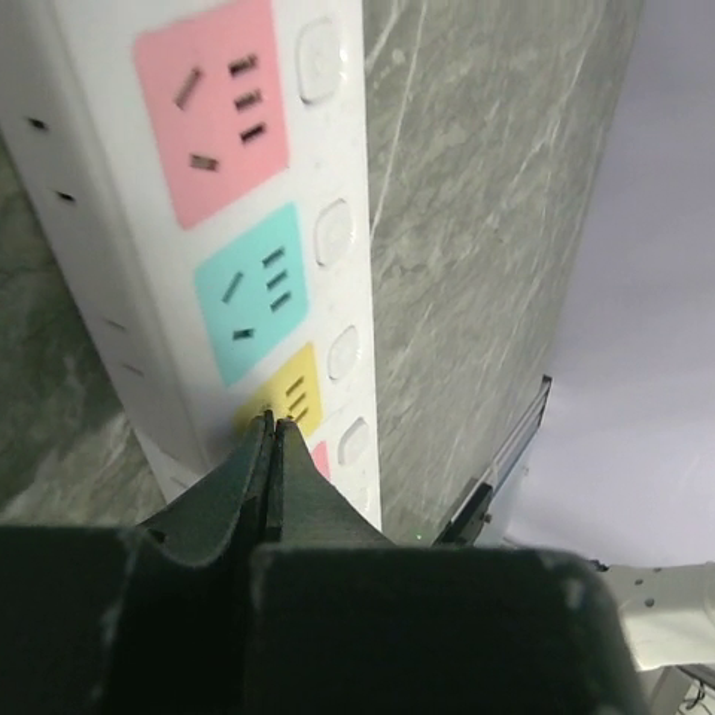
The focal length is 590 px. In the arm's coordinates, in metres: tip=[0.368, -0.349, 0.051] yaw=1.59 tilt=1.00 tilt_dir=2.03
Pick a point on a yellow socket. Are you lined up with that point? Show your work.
Yellow socket: at (291, 391)
Spot straight below the gripper: (175, 384)
Offset right in the image: about 0.013 m
Offset up in the image: about 0.003 m
Image right, in the arm's axes = (cos(yaw), sin(yaw)) = (cos(1.59), sin(1.59)) = (-0.019, 1.000)
Image up, in the arm's axes = (-sin(yaw), cos(yaw)) = (-1.000, -0.019)
Move = offset right * image right + offset up * image up = 0.013 * (-0.019, 1.000) + 0.003 * (-1.000, -0.019) = (-0.003, 0.013) m
Goal = tip + move = (0.368, -0.349) + (-0.003, 0.013) = (0.365, -0.336) m
Distance to move = sqrt((-0.003)^2 + 0.013^2) = 0.013 m
Lined up (within 0.02 m)? 0.013 < 0.02, so yes
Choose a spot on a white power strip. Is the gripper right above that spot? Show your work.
White power strip: at (258, 224)
Spot straight below the gripper: (175, 384)
Offset right in the image: about 0.000 m
Offset up in the image: about 0.053 m
Image right, in the arm's axes = (cos(yaw), sin(yaw)) = (cos(1.59), sin(1.59)) = (-0.019, 1.000)
Image up, in the arm's axes = (-sin(yaw), cos(yaw)) = (-1.000, -0.019)
Move = offset right * image right + offset up * image up = 0.000 * (-0.019, 1.000) + 0.053 * (-1.000, -0.019) = (-0.053, -0.001) m
Goal = tip + move = (0.368, -0.349) + (-0.053, -0.001) = (0.315, -0.350) m
Distance to move = sqrt((-0.053)^2 + (-0.001)^2) = 0.053 m
Lined up (within 0.02 m)? 0.053 >= 0.02, so no
